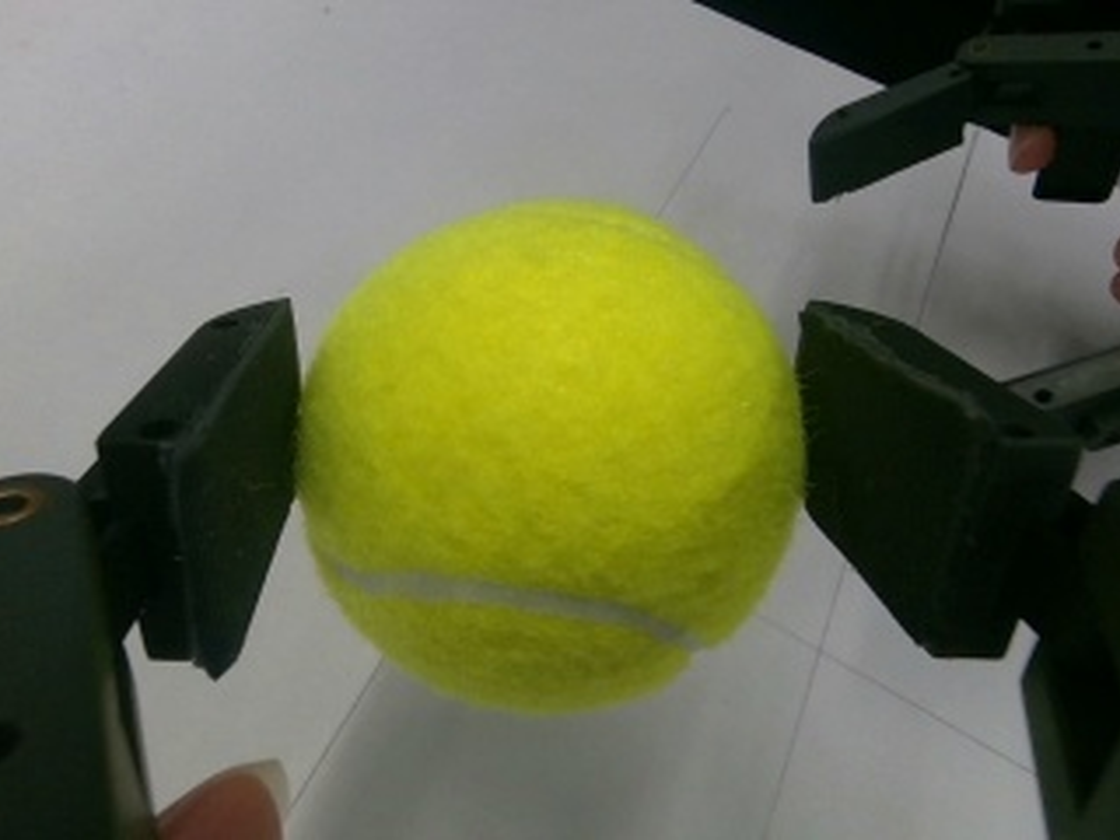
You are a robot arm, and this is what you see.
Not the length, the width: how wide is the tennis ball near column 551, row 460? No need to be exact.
approx. 5 centimeters
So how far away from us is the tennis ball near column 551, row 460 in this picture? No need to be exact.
approx. 7 centimeters
